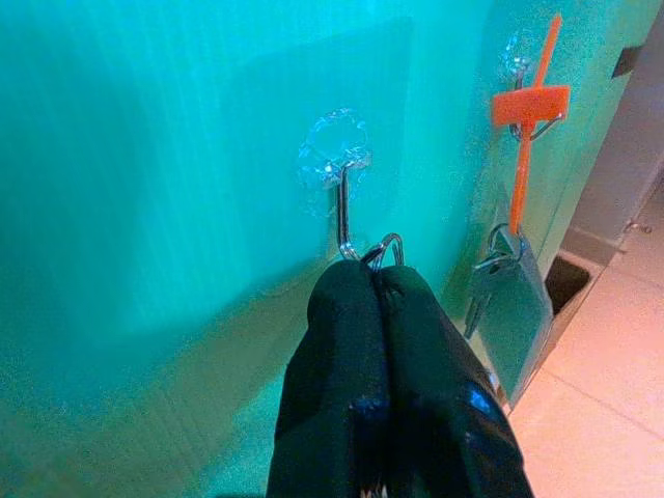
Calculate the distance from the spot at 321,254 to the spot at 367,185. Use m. About 0.021 m apart.
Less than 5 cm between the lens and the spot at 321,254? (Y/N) N.
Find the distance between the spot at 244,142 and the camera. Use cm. I'd say 7.6 cm.
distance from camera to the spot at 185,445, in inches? Depth: 3.9 in.
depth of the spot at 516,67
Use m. Roughly 0.152 m.
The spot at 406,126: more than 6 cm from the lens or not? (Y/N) Y.
